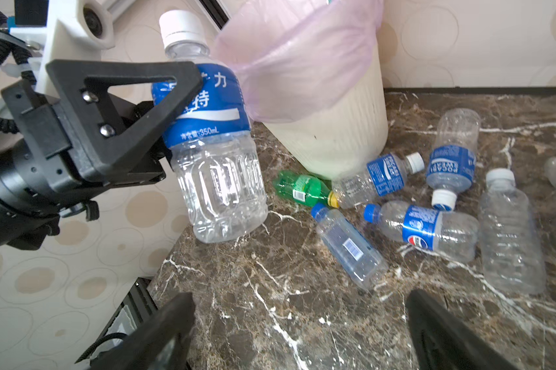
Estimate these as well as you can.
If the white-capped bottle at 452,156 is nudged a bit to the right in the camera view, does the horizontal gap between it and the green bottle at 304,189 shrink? no
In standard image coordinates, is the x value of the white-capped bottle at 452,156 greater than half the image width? yes
